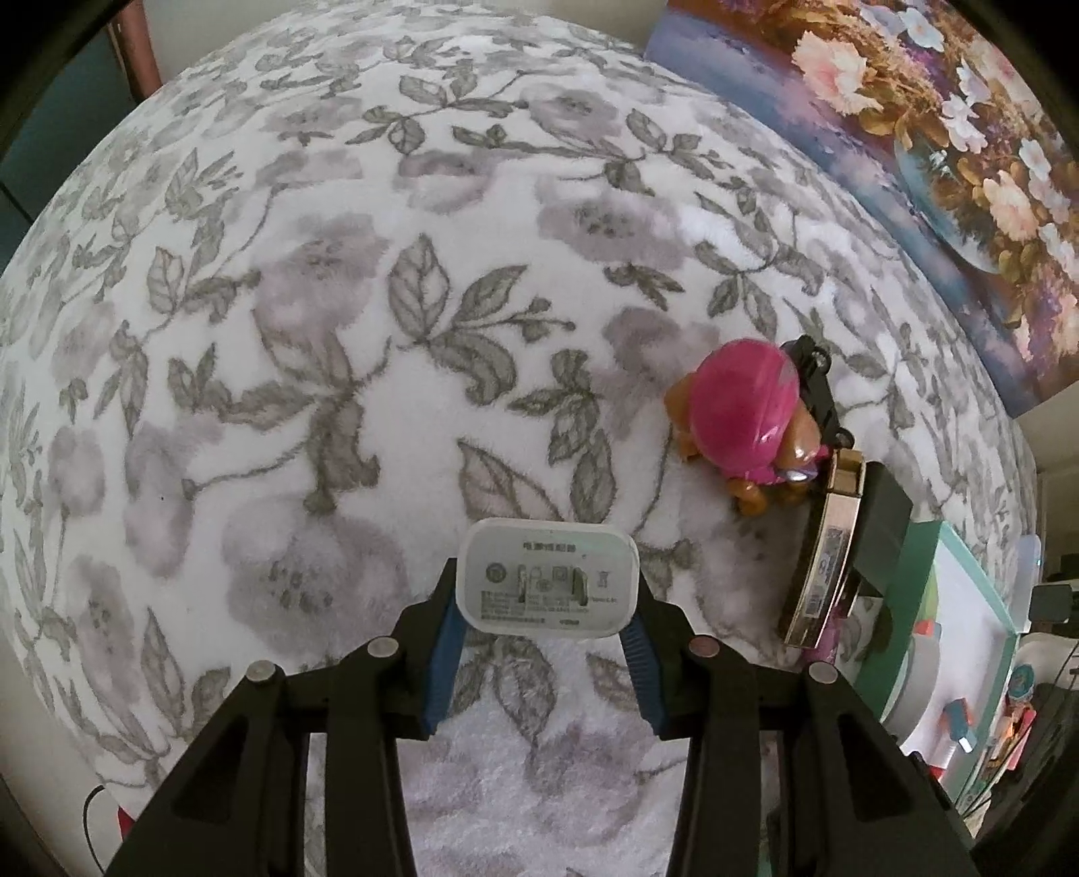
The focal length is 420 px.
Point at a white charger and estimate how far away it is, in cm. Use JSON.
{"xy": [526, 577], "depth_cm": 8.5}
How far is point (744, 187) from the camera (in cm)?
19.3
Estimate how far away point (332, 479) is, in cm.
12.8
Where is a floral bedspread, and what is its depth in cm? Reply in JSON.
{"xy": [391, 278], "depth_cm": 14.4}
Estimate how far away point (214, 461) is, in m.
0.120
